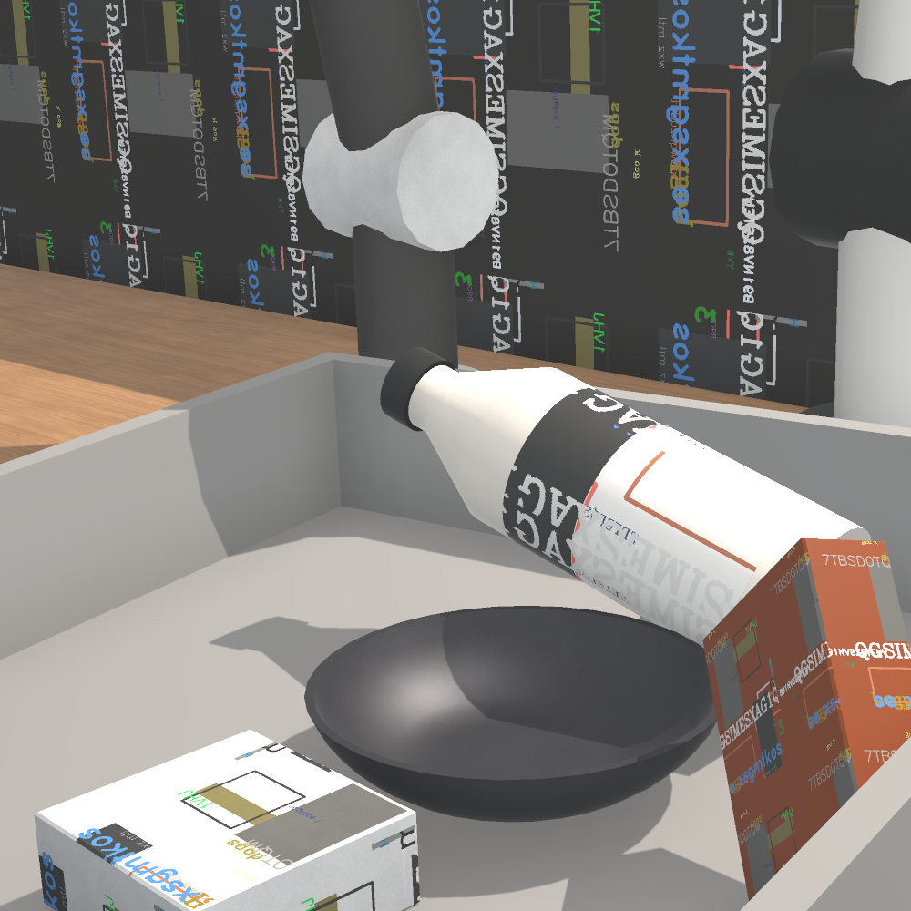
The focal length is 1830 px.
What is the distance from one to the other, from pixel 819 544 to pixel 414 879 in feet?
0.490

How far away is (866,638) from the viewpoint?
472 millimetres

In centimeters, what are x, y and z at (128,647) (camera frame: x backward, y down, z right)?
(-71.5, 7.5, -12.8)

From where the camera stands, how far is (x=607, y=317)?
1.109 meters

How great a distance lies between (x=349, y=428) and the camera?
0.860 m

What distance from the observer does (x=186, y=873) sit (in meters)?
0.485

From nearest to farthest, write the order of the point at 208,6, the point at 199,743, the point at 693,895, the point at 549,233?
the point at 693,895 < the point at 199,743 < the point at 549,233 < the point at 208,6

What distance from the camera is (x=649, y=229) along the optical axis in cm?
107.1

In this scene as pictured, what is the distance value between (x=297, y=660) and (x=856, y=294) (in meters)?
0.310

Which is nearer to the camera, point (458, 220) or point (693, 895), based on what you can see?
point (693, 895)

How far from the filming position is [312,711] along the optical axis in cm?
57.5

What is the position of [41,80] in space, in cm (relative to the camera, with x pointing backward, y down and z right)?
(-144.8, -29.7, -32.8)

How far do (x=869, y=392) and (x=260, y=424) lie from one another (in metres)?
0.275

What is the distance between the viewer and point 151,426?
760mm

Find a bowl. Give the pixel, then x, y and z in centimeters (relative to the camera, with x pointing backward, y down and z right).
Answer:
(515,710), at (-63.4, 8.8, 2.1)

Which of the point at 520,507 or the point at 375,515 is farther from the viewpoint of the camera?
the point at 375,515

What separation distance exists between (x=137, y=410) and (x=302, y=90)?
11.57 inches

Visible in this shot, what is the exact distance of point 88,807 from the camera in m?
0.523
